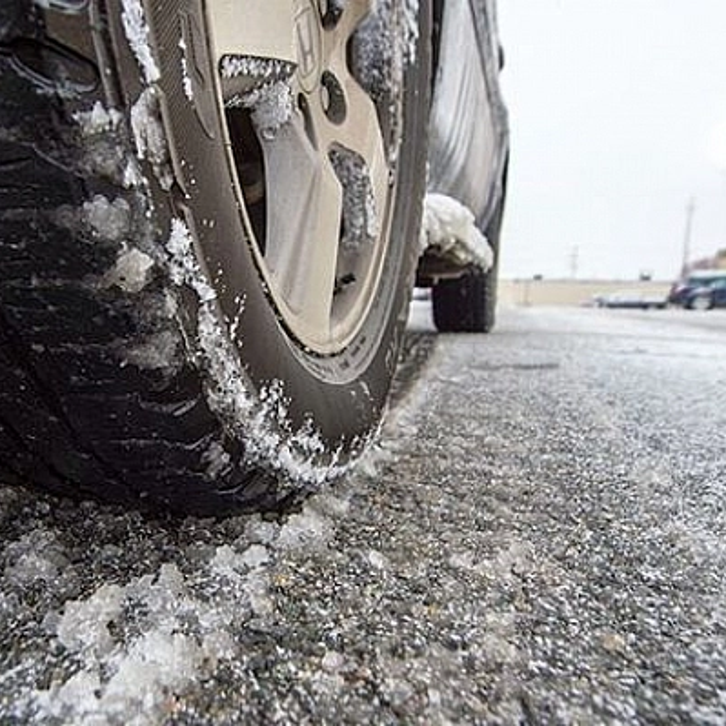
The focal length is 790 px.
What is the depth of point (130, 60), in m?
0.760
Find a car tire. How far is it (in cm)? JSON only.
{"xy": [473, 286], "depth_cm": 275.6}
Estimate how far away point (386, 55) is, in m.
1.147
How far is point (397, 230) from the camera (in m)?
1.174
